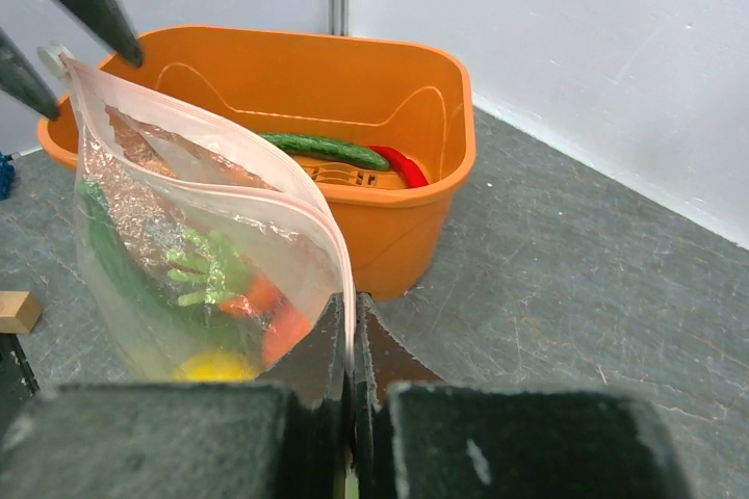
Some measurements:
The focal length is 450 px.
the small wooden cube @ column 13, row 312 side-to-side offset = 319 millimeters left
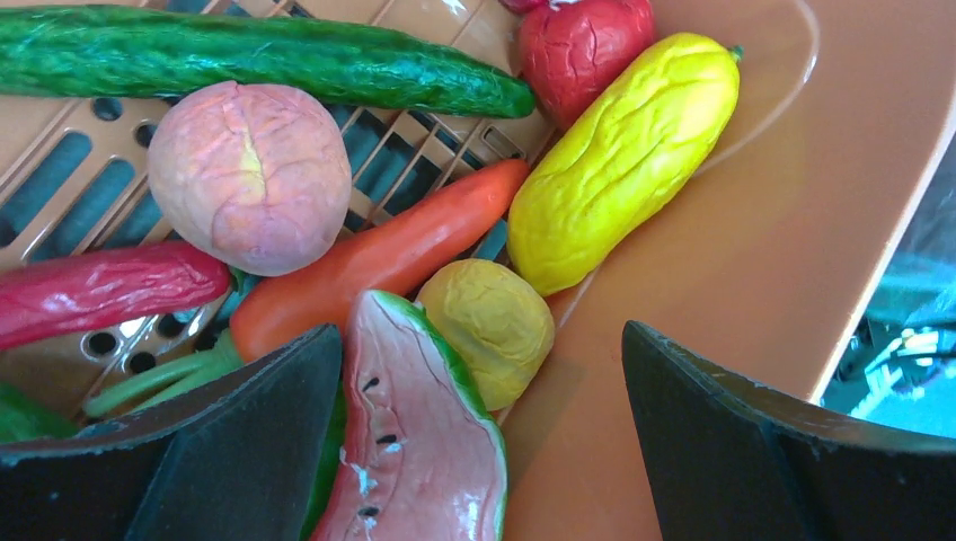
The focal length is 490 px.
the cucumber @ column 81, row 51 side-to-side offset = 122 millimeters left
